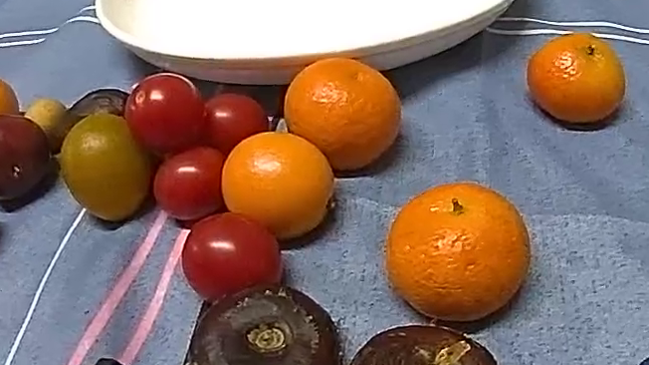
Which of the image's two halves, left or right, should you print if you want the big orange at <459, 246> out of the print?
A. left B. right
A.

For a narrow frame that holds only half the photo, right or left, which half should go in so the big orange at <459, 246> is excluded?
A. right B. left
B.

